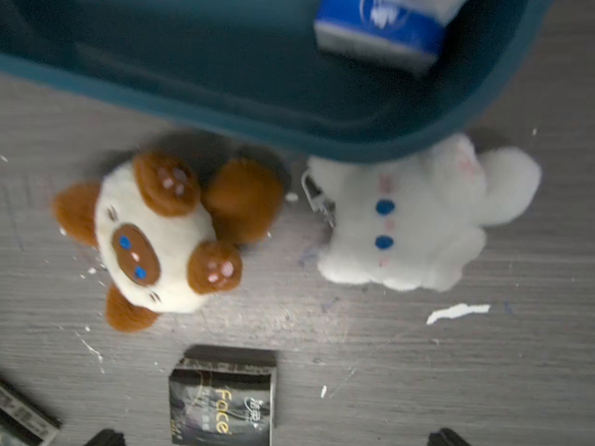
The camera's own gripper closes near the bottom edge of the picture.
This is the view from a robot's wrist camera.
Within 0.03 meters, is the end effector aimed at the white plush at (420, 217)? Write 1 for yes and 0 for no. 0
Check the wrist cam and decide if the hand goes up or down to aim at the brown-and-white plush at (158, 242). up
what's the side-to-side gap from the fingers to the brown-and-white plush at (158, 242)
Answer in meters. 0.062 meters to the left
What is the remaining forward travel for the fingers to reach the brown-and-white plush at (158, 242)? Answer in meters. 0.077 meters
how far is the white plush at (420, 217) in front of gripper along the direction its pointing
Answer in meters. 0.061 meters
